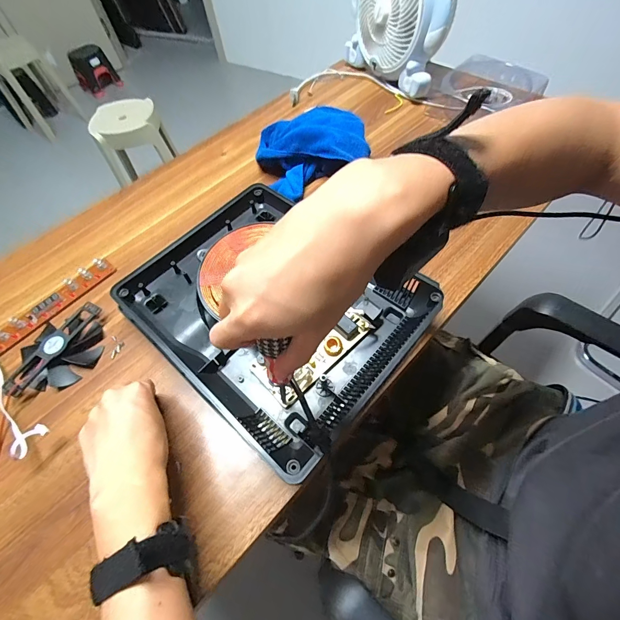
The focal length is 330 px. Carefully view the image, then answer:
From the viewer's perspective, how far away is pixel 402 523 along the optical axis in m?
0.46

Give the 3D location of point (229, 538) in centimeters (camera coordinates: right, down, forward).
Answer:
(-8.0, 22.5, 32.9)

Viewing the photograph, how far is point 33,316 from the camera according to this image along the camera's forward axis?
0.48 m

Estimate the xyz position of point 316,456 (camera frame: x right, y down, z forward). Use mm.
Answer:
(6, 136, 312)

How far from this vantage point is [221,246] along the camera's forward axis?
44.1 centimetres

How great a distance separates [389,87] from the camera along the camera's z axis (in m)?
0.74

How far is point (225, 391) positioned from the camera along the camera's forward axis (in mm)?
382

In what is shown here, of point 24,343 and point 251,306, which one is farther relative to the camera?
point 24,343

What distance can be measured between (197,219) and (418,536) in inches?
22.60

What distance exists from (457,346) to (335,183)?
1.702ft

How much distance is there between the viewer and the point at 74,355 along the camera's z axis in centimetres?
43.7

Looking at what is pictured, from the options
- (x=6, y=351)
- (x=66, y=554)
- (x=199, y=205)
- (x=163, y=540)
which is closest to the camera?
(x=163, y=540)

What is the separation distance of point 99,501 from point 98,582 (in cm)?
5.1

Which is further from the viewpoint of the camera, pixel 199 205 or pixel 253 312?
pixel 199 205

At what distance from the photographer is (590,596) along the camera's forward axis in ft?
0.82

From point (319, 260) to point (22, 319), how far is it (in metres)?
0.52

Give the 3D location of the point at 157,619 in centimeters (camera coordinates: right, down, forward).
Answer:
(-9.4, 18.9, 20.4)

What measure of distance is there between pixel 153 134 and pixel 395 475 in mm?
1465

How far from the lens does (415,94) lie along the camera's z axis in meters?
0.70

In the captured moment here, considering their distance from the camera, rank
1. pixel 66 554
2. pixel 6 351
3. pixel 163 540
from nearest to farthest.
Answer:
pixel 163 540
pixel 66 554
pixel 6 351

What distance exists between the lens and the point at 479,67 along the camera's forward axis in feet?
2.27

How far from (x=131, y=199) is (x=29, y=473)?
0.46 m

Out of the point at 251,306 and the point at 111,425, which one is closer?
the point at 251,306
